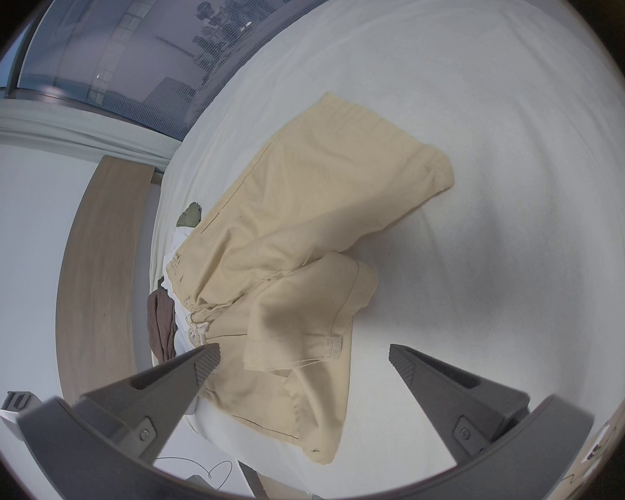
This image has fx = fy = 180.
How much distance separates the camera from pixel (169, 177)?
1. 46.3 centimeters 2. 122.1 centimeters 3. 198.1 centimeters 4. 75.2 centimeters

4

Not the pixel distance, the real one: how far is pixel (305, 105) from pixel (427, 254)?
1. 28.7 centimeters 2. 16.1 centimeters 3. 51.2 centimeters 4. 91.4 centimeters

1

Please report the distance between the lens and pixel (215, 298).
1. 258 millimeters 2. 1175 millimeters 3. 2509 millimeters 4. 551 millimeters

1

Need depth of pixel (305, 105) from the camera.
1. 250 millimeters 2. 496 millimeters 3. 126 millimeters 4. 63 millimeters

1

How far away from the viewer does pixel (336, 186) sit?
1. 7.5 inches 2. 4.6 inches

1

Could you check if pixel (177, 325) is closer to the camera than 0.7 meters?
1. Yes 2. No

1

